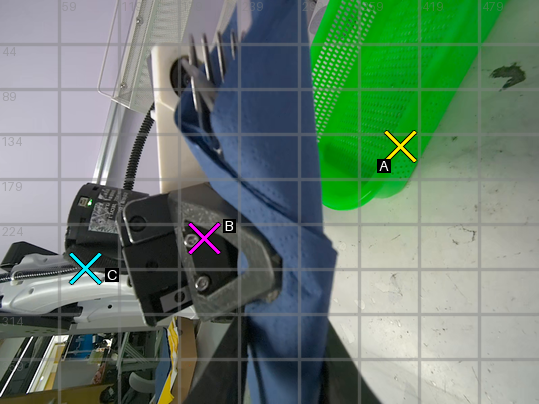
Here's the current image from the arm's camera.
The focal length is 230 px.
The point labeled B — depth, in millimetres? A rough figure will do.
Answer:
116
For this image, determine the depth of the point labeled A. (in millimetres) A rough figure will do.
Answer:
228
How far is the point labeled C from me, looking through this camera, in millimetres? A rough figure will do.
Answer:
180
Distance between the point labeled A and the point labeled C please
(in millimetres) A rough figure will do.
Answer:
297
